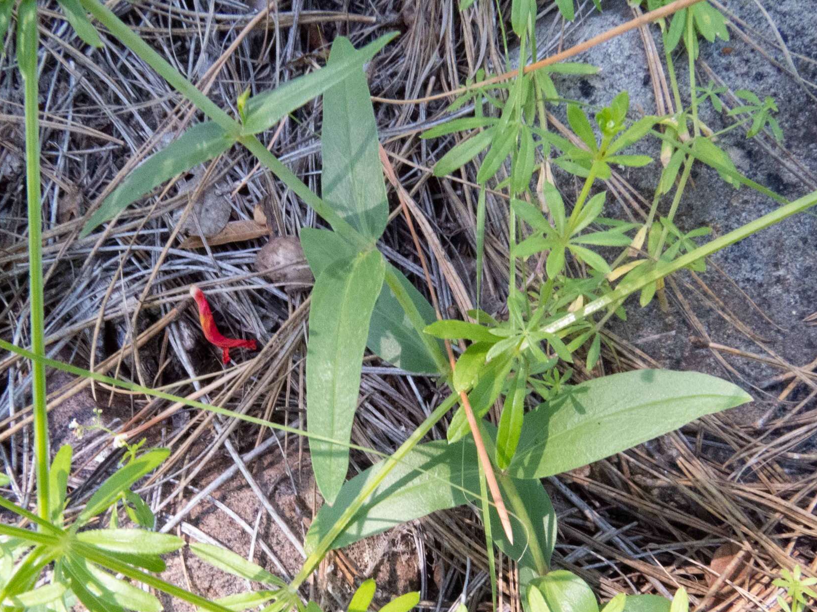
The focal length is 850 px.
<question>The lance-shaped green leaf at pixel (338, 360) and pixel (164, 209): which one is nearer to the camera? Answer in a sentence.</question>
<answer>Out of the lance-shaped green leaf at pixel (338, 360) and pixel (164, 209), closest to the camera is the lance-shaped green leaf at pixel (338, 360).</answer>
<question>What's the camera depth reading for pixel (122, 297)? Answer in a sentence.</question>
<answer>Relative to the camera, pixel (122, 297) sits at a depth of 12 inches.</answer>
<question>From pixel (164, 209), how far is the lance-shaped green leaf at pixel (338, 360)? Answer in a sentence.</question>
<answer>Measured in 3D, the distance from pixel (164, 209) to the lance-shaped green leaf at pixel (338, 360) is 5 inches.</answer>
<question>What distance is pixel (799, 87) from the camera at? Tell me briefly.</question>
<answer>The range from the camera to pixel (799, 87) is 11 inches.</answer>
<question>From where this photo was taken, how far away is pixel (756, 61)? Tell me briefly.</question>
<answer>The camera is separated from pixel (756, 61) by 11 inches.</answer>
